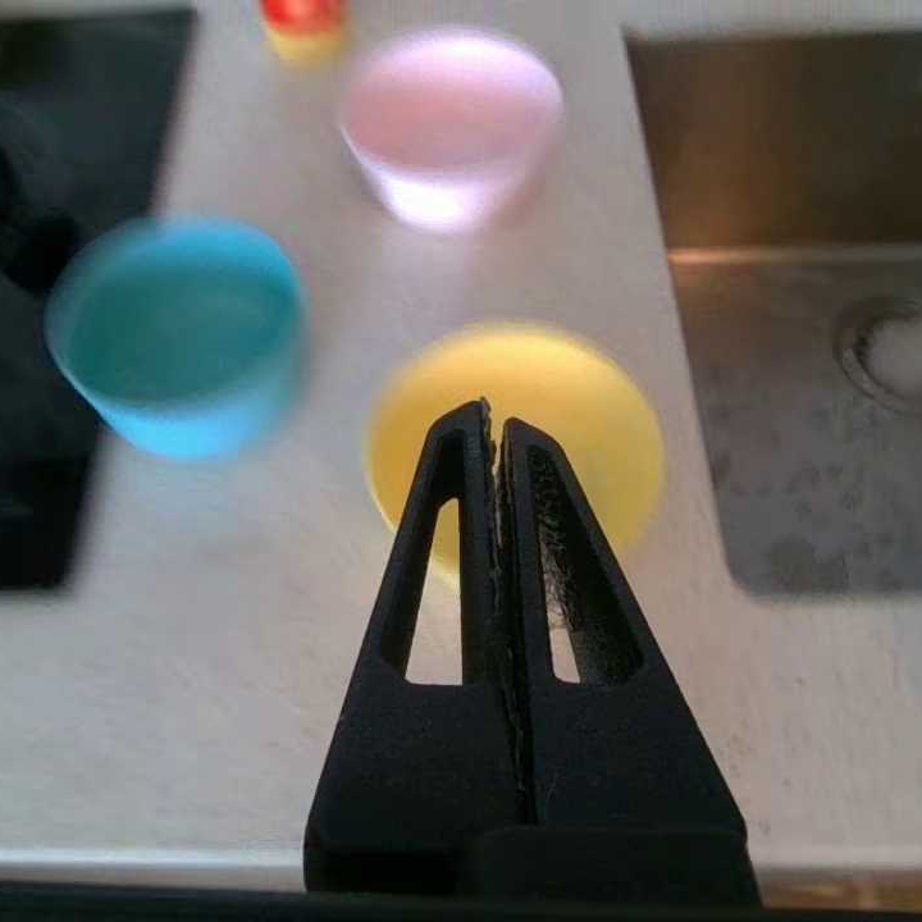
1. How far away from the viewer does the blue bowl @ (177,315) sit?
Roughly 43.9 centimeters.
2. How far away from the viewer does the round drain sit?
Roughly 63.8 centimeters.
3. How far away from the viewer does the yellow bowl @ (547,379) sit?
Roughly 38.2 centimeters.
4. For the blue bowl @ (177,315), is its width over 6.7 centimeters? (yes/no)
Yes.
